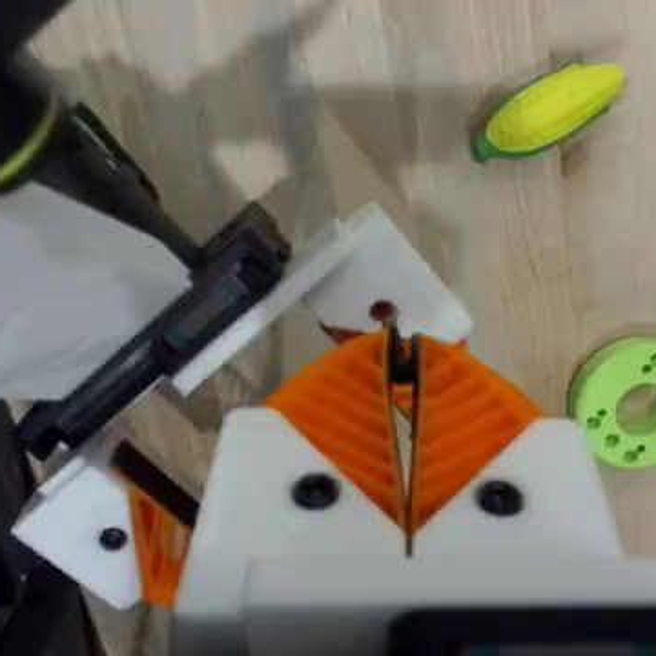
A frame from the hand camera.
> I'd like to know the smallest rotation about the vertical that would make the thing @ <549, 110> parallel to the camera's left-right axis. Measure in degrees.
27
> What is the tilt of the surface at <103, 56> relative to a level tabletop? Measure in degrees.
0
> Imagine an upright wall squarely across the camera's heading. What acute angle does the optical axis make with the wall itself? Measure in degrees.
17
